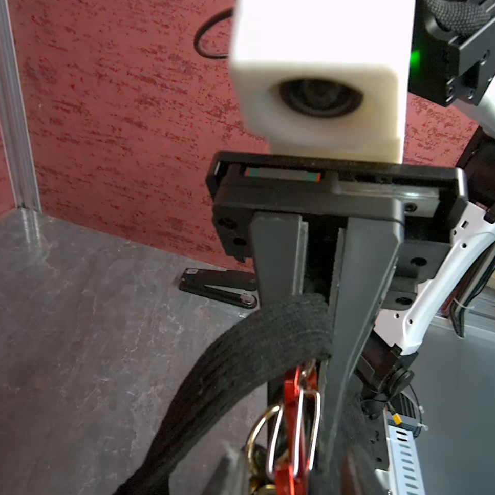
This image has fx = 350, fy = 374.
**i need the depth for the red metal carabiner at (x=290, y=401)
Roughly is fine.**
11cm

